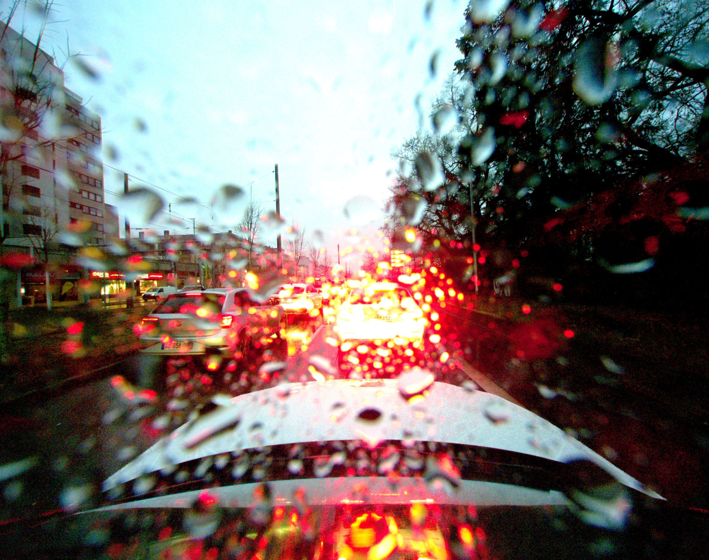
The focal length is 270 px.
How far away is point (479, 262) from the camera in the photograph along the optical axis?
13.8 metres

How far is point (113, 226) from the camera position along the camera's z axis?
61.8 m

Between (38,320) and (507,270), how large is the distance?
24130mm

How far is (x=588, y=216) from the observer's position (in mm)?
6396

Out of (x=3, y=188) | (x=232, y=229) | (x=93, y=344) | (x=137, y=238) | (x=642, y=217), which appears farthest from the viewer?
(x=137, y=238)

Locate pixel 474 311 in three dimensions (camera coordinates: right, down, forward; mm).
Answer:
(4719, 1336, 10877)

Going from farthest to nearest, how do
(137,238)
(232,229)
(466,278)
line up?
(137,238) → (466,278) → (232,229)

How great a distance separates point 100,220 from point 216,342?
67076 mm

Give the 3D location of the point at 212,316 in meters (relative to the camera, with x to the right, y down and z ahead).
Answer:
(-2.50, 0.64, 4.51)

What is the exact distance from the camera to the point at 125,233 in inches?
761

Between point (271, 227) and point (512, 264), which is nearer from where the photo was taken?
point (512, 264)

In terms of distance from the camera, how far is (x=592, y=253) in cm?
682

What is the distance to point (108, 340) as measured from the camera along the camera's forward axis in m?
6.80

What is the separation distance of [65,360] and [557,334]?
10.2 meters

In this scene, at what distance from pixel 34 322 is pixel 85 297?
2558 centimetres

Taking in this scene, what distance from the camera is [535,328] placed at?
7.07m

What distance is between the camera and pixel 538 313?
22.7ft

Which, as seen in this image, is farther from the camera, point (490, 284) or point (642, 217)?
point (490, 284)

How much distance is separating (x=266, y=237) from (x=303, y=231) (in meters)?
10.8

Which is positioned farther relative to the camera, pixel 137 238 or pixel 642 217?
pixel 137 238

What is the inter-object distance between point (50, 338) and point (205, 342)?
6801 millimetres

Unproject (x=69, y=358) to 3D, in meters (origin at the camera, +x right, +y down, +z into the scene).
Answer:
(-5.48, 1.49, 5.02)

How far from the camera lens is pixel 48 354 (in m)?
5.57
